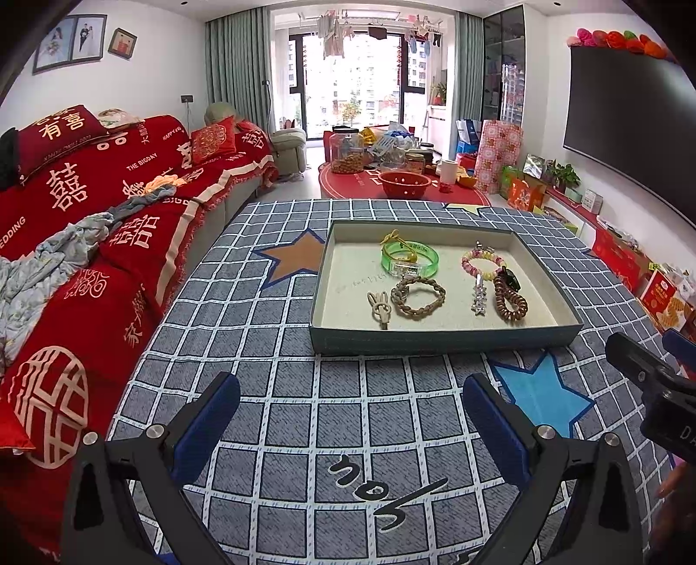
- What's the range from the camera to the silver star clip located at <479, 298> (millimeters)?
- Its depth is about 282 mm.
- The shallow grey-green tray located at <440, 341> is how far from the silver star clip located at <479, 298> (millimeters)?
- 99 mm
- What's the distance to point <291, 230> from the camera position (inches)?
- Depth: 16.9 in.
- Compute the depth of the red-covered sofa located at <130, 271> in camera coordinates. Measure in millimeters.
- 630 mm.
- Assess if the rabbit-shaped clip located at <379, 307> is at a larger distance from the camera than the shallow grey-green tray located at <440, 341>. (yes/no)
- yes
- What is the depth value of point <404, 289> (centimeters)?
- 29.3 cm or so.
